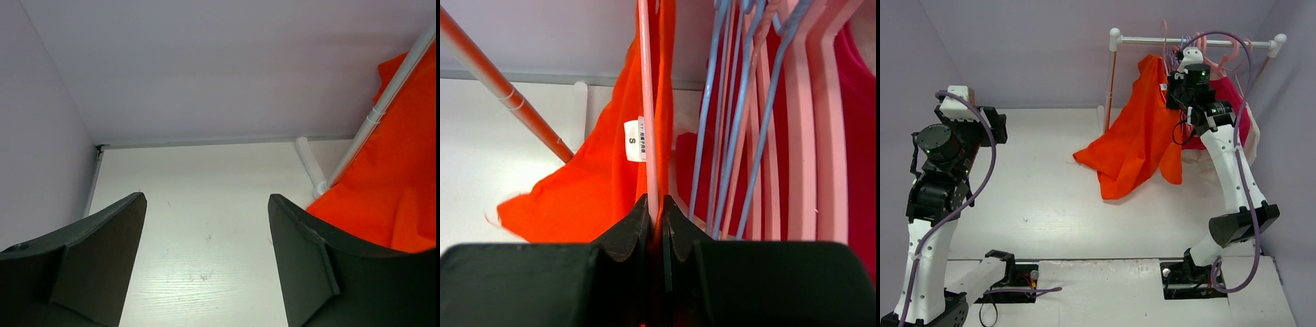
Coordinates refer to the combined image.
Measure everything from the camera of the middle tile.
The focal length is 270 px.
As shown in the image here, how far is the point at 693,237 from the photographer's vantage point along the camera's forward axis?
8.4 cm

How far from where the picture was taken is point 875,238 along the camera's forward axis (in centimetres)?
22.9

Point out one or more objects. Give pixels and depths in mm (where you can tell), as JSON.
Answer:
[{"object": "thin pale pink plastic hanger", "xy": [647, 102]}, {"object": "bright orange short-sleeved cloth t-shirt", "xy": [589, 197], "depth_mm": 489}, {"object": "magenta-pink shirt", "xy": [856, 136], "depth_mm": 219}]

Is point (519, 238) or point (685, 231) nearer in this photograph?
point (685, 231)

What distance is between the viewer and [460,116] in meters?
0.58

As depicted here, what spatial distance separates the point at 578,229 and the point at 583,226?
1.2cm

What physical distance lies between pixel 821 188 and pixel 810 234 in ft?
0.09

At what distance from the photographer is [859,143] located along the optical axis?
0.718 ft

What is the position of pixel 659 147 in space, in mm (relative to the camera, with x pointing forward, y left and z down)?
(128, -2, -7)

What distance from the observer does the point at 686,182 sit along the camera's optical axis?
45.7cm

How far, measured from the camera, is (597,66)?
57.5cm

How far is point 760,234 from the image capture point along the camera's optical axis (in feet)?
0.72

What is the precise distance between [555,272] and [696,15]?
0.47 meters

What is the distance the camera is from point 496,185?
1.750 feet

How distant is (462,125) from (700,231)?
0.66m

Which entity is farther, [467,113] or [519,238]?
[467,113]

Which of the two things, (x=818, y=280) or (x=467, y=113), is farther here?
(x=467, y=113)

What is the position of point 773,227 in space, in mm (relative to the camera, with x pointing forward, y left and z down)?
(207, -92, 51)
